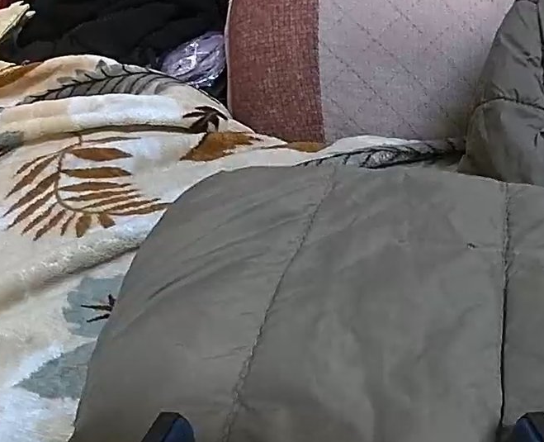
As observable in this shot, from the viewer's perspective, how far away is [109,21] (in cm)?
53.7

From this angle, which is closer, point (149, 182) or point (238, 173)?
point (238, 173)

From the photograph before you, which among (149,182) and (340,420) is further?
(149,182)

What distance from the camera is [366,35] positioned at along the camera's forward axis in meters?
0.410

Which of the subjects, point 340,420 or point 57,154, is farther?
point 57,154

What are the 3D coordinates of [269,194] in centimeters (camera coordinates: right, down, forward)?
(-0.1, -1.1, 20.3)

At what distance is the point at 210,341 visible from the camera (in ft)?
0.492

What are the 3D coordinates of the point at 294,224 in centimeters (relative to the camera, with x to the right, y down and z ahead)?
(0.8, 0.1, 18.6)

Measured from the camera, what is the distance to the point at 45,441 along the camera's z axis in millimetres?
193

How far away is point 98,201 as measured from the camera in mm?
362

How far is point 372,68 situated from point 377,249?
0.952ft

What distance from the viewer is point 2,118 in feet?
1.548

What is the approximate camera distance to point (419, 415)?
4.66 inches

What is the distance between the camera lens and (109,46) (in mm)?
521

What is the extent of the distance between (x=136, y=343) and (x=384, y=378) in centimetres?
8.0

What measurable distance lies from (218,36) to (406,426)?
0.486 metres

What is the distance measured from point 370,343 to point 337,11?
13.92 inches

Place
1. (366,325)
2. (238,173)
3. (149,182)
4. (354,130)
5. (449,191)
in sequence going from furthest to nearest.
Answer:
(354,130) > (149,182) > (238,173) > (449,191) > (366,325)

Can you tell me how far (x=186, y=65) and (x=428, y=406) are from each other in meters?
0.471

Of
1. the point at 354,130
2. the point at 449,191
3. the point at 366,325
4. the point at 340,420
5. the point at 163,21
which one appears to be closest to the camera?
the point at 340,420

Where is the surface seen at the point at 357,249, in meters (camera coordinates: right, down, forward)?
(0.029, 0.010, 0.169)

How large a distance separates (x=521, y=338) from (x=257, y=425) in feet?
0.256

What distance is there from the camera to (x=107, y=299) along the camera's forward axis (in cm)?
27.2
